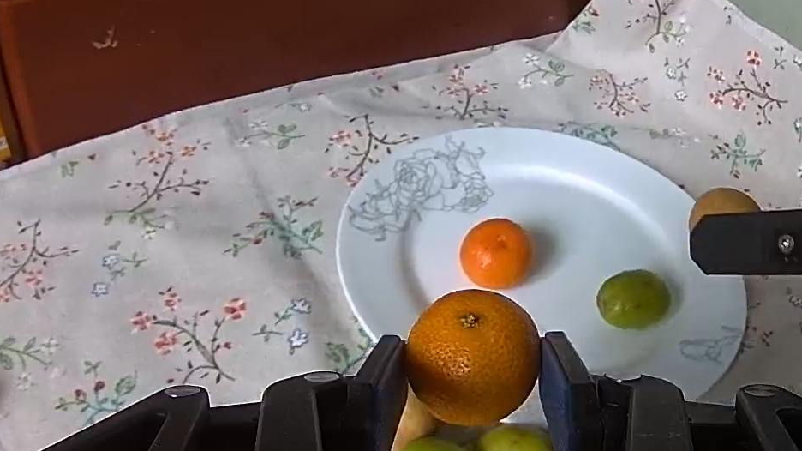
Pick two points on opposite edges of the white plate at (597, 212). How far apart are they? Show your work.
True size ≈ 20.8 cm
Edges: (344, 212), (743, 288)
Size in pixels = √((743 − 344)² + (288 − 212)²) = 406 px
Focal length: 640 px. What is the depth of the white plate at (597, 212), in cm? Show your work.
Distance from the camera = focal length × true size / size in pixels = 640 × 20.8 / 406 = 32.8 cm
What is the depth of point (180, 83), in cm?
34.8
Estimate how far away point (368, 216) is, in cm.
31.3
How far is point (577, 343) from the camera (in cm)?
28.1
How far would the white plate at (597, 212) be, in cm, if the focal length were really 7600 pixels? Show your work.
Distance from the camera = focal length × true size / size in pixels = 7600 × 20.8 / 406 = 389.4 cm
